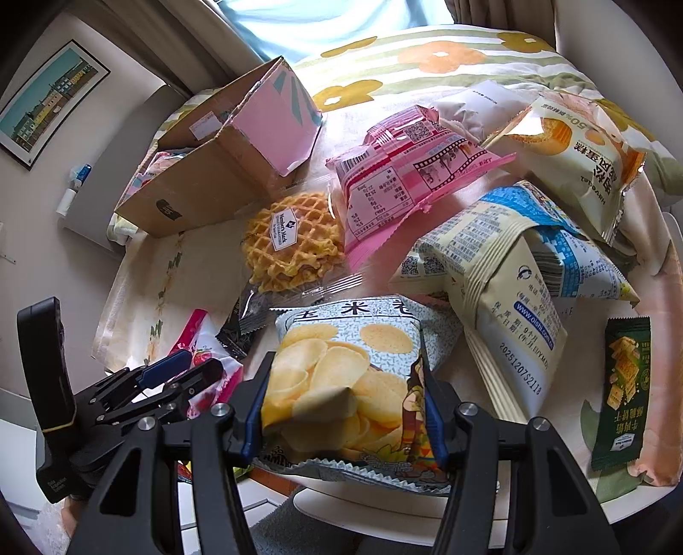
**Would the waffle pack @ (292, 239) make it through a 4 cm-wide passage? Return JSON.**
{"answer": false}

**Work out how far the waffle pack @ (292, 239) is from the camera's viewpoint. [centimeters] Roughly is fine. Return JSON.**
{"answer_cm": 19}

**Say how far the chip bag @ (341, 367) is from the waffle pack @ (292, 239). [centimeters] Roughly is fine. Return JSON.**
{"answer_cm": 12}

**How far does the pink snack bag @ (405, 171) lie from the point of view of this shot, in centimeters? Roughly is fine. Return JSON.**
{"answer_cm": 14}

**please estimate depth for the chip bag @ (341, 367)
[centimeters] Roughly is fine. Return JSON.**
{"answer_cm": 9}

